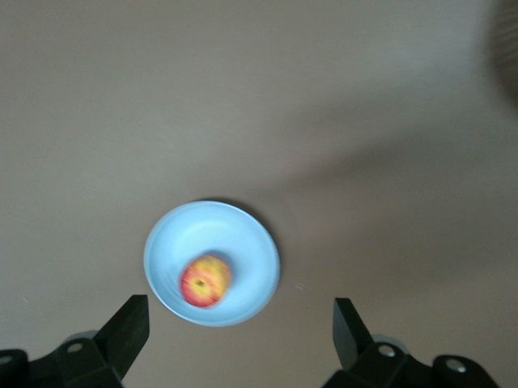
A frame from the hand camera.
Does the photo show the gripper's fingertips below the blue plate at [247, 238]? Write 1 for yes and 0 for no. 1.
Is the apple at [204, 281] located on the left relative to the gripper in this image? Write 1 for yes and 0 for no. 1
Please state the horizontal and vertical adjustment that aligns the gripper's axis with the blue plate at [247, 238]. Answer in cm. Move 1.2 cm to the left and 2.8 cm down.
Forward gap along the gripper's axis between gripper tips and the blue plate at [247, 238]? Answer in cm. The blue plate at [247, 238] is 31.2 cm ahead.
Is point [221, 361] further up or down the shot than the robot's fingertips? Point [221, 361] is further down in the shot.
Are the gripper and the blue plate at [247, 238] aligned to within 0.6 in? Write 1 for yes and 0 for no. 0
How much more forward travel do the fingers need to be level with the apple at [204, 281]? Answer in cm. Approximately 26.5 cm.
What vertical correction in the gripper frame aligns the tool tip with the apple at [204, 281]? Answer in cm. In the tool frame, the vertical correction needed to align with the apple at [204, 281] is 7.8 cm down.
